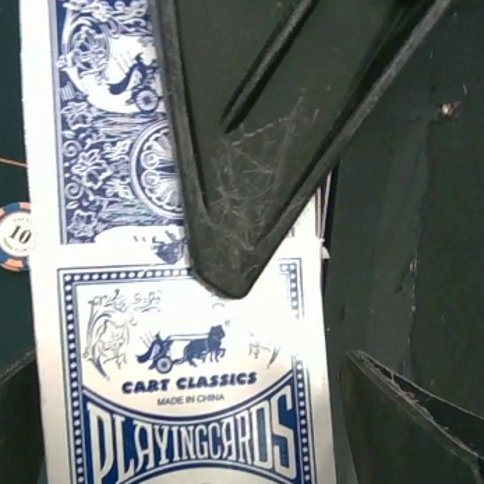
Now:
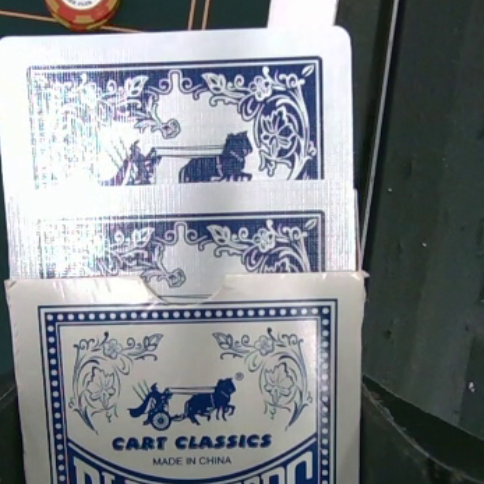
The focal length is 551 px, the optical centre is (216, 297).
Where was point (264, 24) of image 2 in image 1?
hidden
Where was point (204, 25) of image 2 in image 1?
hidden
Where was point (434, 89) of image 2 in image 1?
[361, 251]
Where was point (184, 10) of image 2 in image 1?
hidden
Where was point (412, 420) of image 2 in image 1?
on the gripper
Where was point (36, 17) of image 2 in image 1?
hidden
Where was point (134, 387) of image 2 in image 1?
moved
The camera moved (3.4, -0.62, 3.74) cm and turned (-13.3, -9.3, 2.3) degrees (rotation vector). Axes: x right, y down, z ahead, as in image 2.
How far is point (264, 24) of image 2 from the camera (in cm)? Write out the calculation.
In image 1: hidden, so can't triangulate
Estimated depth ≈ 29.0 cm
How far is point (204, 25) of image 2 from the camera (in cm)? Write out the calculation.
In image 1: hidden, so can't triangulate
Estimated depth ≈ 28.9 cm
